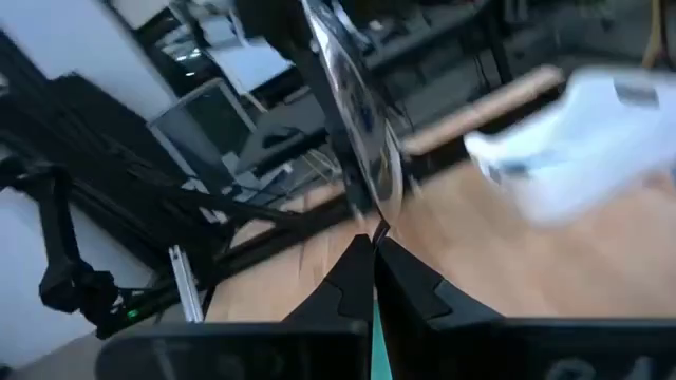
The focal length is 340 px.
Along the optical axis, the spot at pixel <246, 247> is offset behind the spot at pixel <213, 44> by 15.8 inches.
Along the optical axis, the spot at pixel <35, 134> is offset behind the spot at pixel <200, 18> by 14.3 inches.
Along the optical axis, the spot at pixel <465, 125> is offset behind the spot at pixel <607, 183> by 11.2 inches.
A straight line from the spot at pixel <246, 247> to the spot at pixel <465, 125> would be 19.1 inches long.
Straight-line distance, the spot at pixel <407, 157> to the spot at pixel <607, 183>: 12.8 inches.
